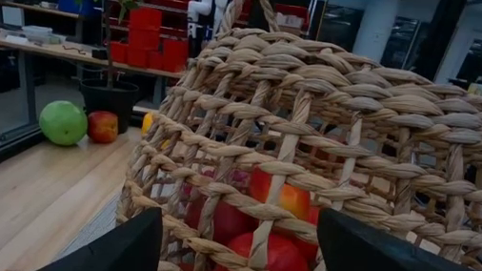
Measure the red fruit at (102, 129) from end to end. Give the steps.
Physical size ≈ 6.3 cm
Edges: (102, 111), (102, 142)
Size in pixels = 142 − 111 = 31 px
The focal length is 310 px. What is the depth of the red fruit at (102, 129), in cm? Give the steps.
Depth = focal length × physical size / size in pixels = 310 × 6.3 / 31 = 63.0 cm
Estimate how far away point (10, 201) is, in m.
0.40
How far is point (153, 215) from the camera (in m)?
0.10
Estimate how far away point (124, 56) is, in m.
2.14
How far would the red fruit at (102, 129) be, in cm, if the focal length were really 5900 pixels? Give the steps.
Depth = focal length × physical size / size in pixels = 5900 × 6.3 / 31 = 1199.0 cm
